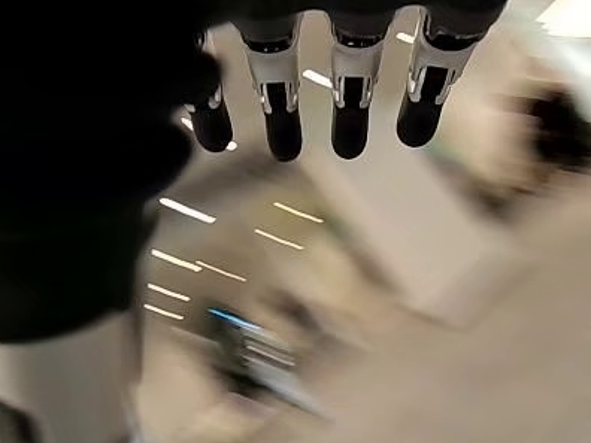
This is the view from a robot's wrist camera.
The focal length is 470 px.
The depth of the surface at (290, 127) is 0.175 m.
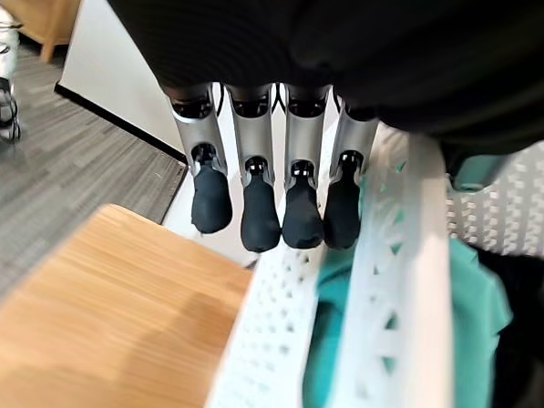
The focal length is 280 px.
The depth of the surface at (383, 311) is 0.082 m.
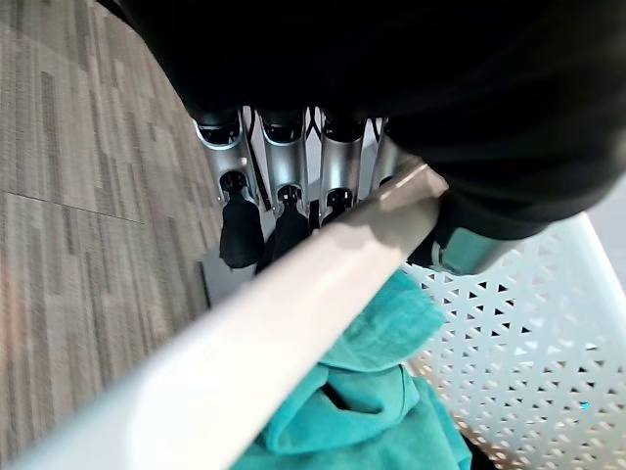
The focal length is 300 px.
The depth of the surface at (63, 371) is 0.568 m.
